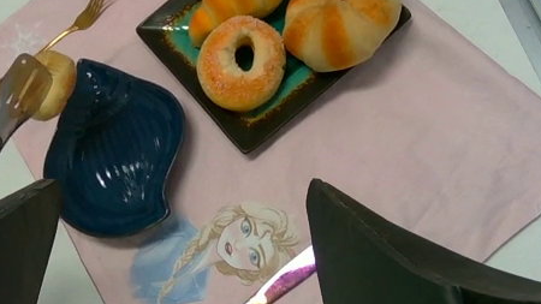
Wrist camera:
### which is closer to the gripper fingertips, the pink placemat at x=443, y=145 or the black tray at x=179, y=42?
pink placemat

### Should the gripper move to the right or to the left in order to pull away from the dark blue ribbed plate at x=116, y=150?
right

### In which horizontal direction in the image should the gripper be moved to increase its clearance from the bread?
right

### The dark blue ribbed plate at x=116, y=150 won't move. To reach it, does the bread go up or down in the image?
down

### Is the gripper's fingertip position past the bread after moving 10 cm forward? Answer yes or no.
no

